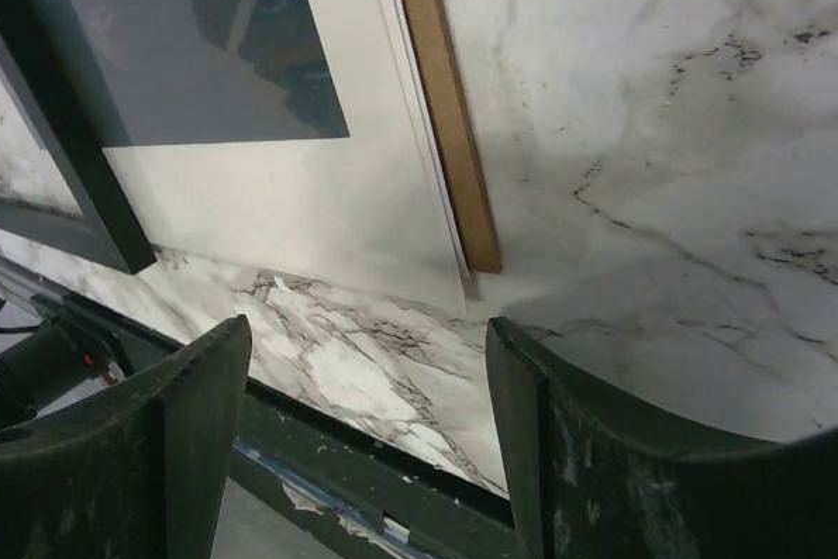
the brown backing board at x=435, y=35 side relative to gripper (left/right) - Right
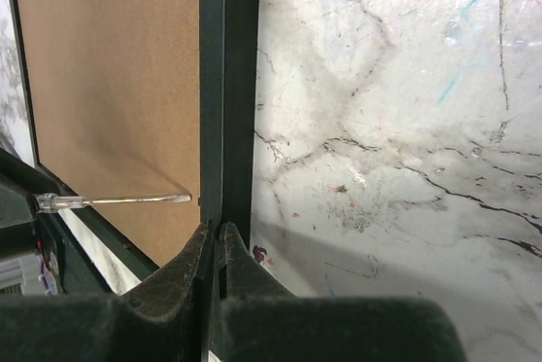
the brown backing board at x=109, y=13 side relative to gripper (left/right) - Left
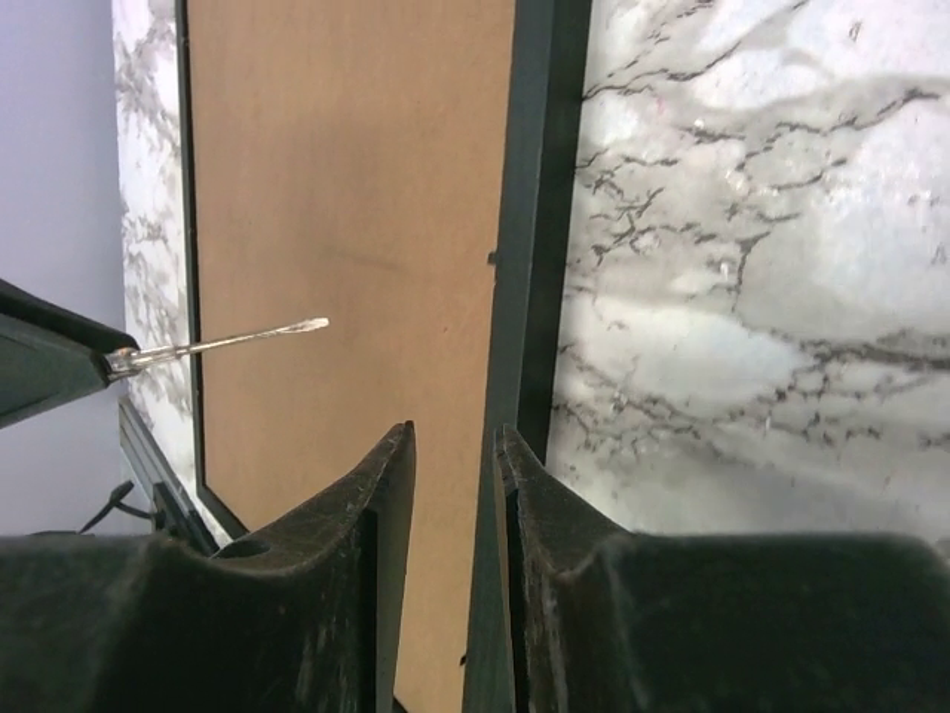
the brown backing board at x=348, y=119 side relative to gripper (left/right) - Left
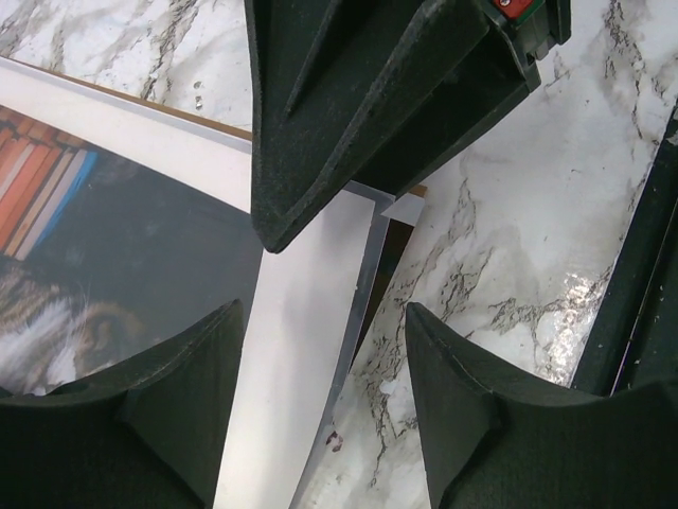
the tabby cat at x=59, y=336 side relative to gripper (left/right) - Left
